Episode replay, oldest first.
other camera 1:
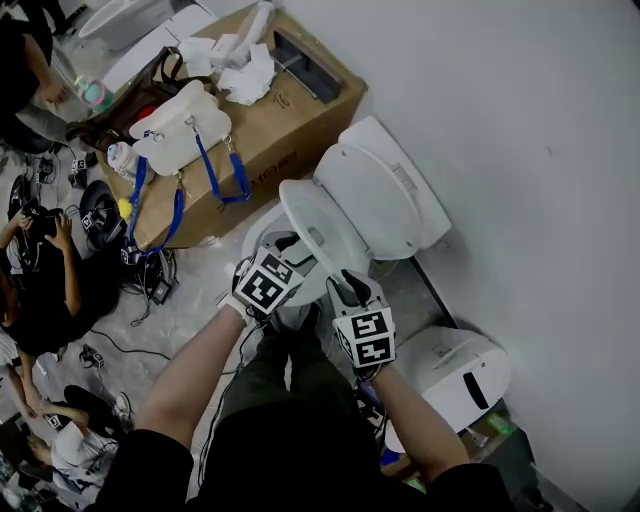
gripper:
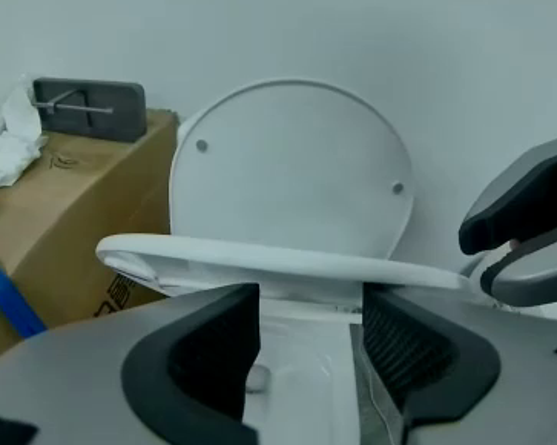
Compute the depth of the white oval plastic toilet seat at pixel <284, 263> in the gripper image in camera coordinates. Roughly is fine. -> 10 cm.
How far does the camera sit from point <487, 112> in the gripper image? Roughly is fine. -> 39 cm.
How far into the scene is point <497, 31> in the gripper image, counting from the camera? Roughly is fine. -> 26 cm.
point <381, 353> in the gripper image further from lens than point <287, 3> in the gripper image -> No.
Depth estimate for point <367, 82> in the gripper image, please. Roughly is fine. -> 40 cm.
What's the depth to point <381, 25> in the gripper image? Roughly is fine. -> 32 cm.
